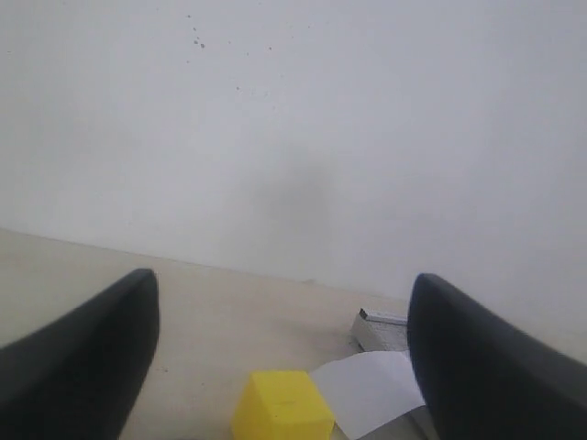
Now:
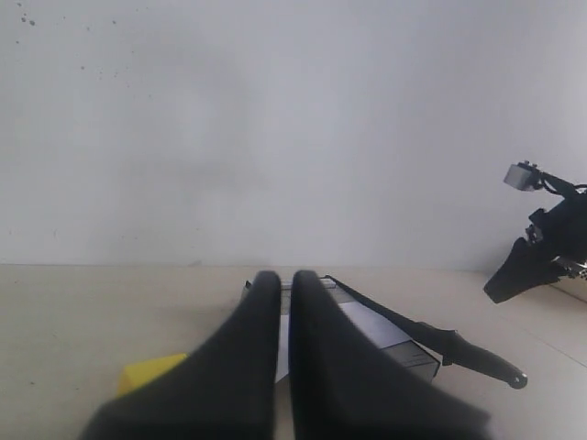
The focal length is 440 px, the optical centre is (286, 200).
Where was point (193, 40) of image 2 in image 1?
[340, 67]
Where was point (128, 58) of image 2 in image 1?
[279, 80]
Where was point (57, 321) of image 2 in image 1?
[188, 315]
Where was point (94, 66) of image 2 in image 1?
[249, 86]
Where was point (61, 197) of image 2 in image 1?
[203, 202]
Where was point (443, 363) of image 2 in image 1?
out of view
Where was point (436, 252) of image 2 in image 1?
[569, 312]
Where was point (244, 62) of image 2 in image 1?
[386, 90]
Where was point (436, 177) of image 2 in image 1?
[581, 228]
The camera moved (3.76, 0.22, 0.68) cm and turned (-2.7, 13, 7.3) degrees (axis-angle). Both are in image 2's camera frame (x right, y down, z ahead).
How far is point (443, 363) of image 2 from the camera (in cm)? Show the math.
Match in image 1: out of view, so can't triangulate
Estimated depth ≈ 59.4 cm
